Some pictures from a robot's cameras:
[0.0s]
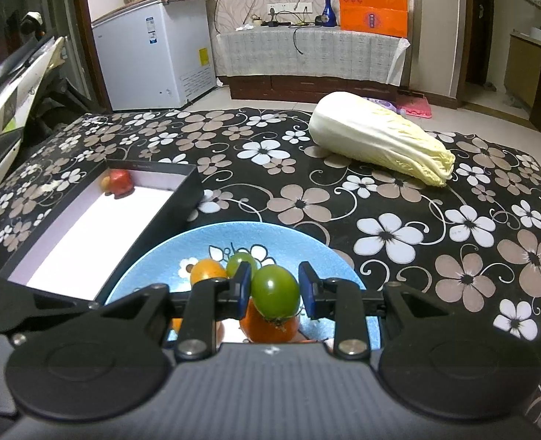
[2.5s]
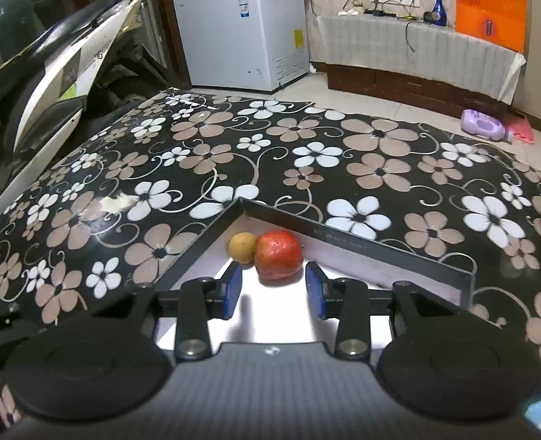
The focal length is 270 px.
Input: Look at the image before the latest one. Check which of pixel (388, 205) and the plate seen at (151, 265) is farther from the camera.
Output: My answer is pixel (388, 205).
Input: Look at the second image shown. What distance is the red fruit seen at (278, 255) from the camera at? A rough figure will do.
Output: 18 cm or so.
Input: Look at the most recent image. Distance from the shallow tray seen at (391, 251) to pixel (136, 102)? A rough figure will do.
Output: I'd say 125 cm.
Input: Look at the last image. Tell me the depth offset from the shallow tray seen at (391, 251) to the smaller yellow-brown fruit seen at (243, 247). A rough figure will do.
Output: Estimated 4 cm.
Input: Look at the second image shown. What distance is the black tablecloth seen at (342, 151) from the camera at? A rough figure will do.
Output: Somewhere near 31 cm.
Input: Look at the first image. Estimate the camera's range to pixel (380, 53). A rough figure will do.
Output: Depth: 126 cm.
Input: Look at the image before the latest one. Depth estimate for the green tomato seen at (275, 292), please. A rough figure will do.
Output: Estimated at 13 cm.
